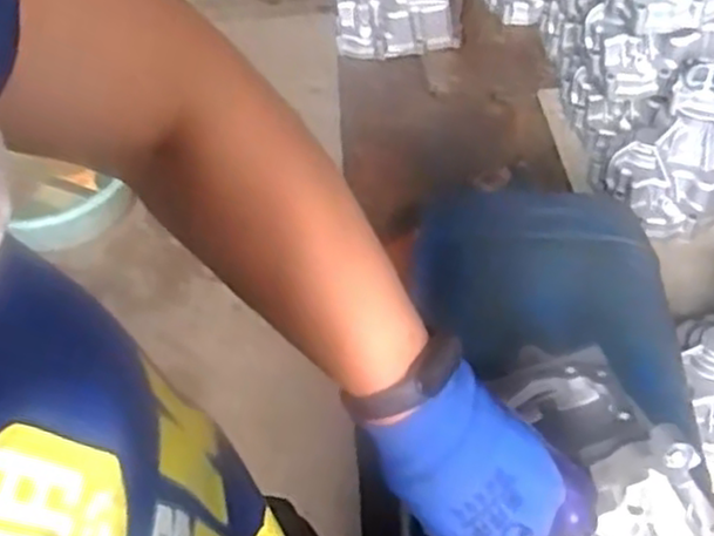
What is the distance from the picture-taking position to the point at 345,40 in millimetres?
1560

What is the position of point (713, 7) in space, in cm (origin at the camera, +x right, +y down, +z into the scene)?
(51.6, -37.5, 113.3)

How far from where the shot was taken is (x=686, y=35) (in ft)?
3.805

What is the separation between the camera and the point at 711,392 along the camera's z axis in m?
0.897

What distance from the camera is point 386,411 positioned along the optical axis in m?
0.418

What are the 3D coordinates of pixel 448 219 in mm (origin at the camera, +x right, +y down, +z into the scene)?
(110, -55, 938)

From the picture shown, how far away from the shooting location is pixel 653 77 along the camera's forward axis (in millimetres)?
1209

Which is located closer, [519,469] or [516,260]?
[519,469]

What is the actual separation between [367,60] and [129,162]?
124.8cm

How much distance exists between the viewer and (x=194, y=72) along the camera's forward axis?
0.335 meters

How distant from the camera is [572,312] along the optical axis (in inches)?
32.65

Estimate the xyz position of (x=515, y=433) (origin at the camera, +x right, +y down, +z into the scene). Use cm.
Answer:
(9.1, 9.4, 45.0)

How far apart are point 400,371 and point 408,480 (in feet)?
0.232

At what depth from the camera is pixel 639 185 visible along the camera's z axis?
1157 mm

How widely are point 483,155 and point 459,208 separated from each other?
0.422m

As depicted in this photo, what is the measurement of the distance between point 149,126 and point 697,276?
0.948 meters

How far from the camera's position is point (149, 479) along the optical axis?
206 millimetres

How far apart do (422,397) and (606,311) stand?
1.549 feet

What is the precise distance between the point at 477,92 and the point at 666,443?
107.9cm
